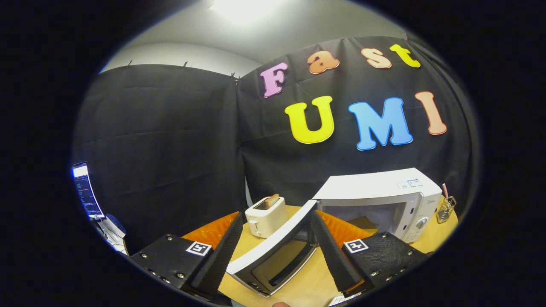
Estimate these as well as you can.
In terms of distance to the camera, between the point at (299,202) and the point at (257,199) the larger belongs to the point at (257,199).
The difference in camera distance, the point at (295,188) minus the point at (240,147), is -22.7 cm.
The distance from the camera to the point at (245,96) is 115.1 cm.
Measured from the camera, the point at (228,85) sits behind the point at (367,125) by 46.0 cm.
